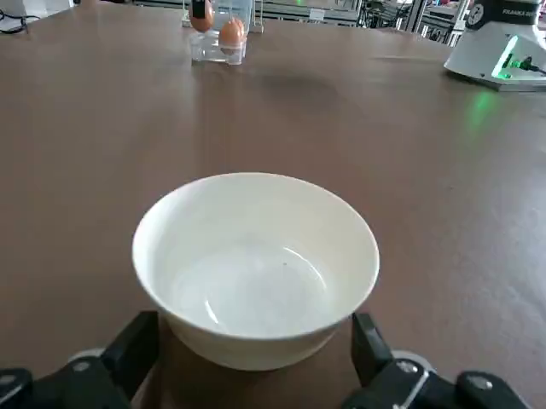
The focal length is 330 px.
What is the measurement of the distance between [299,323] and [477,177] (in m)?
0.276

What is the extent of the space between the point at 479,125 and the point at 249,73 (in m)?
0.373

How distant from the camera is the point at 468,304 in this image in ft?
0.657

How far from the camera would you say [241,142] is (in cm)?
35.2

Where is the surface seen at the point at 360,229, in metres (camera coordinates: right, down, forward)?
(0.044, 0.011, 0.171)

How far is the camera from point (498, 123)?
1.625ft

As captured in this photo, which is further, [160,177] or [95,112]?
[95,112]

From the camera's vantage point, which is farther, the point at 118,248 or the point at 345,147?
the point at 345,147

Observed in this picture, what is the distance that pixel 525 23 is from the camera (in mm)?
664

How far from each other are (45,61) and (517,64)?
90.8 cm

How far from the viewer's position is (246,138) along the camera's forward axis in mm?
361

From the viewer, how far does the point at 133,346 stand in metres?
0.116

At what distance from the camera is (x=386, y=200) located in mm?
287

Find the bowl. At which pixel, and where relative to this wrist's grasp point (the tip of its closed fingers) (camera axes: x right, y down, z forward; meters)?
(257, 265), offset (-0.002, -0.017, 0.040)

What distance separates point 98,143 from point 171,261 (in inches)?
8.17

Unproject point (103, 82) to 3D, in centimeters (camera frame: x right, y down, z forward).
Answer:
(-24.3, -18.1, 46.8)

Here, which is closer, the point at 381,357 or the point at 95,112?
the point at 381,357

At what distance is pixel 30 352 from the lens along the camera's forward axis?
0.151m
